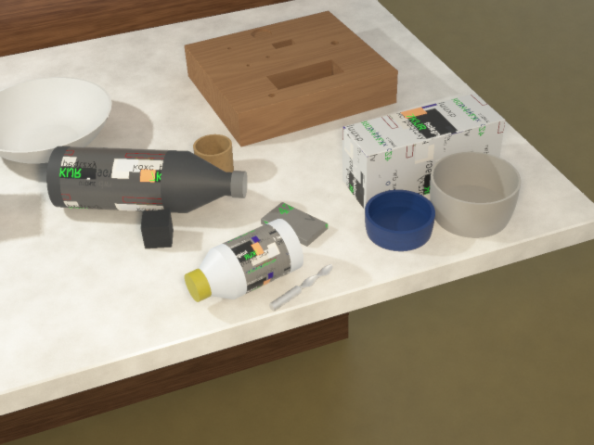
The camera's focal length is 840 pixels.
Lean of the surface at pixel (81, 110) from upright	48 degrees
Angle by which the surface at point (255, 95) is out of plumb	90 degrees
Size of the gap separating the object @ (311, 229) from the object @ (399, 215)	3.9 centimetres
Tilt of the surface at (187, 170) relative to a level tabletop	38 degrees
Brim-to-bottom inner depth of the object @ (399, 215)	2.0 centimetres
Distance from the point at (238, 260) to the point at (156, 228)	12.3 centimetres
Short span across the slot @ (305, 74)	3.7 centimetres
